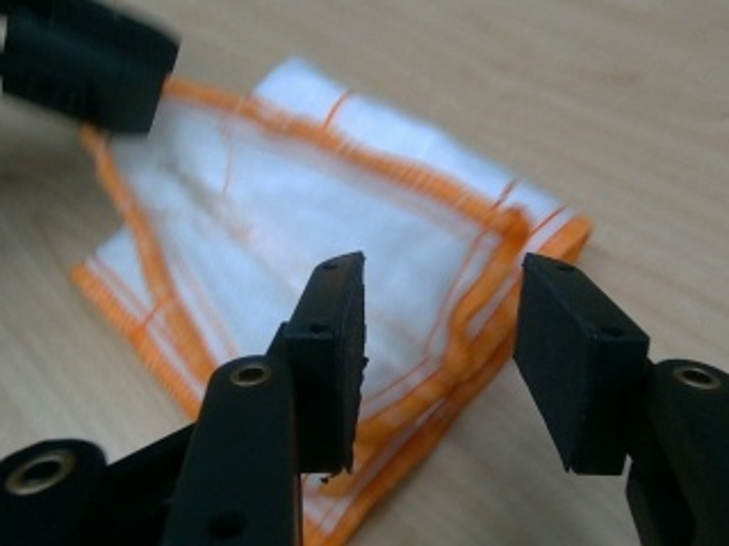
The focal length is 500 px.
> How far does the camera sit from the folded cloth at 367,228? In centimetres, please. Round it.
17 centimeters.
> Please determine whether the point at 420,55 is closer to the camera than the point at 167,123.
No.
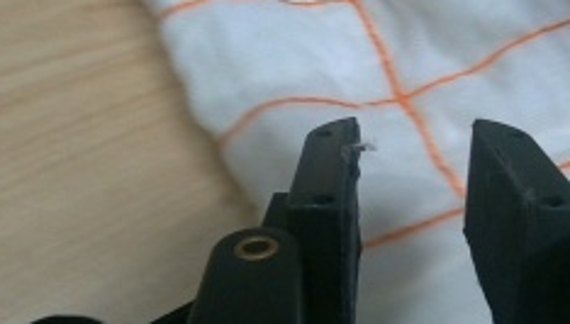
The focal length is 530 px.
> How far does the camera sit from the point at 517,247? In centimetres, please. Round it.
7 centimeters.
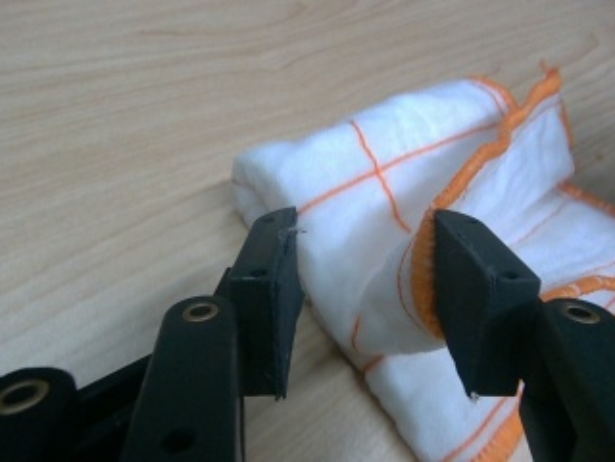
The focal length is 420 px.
> How far does the camera sit from the cloth at 419,193? In centimetres, please. Round it.
13 centimeters.
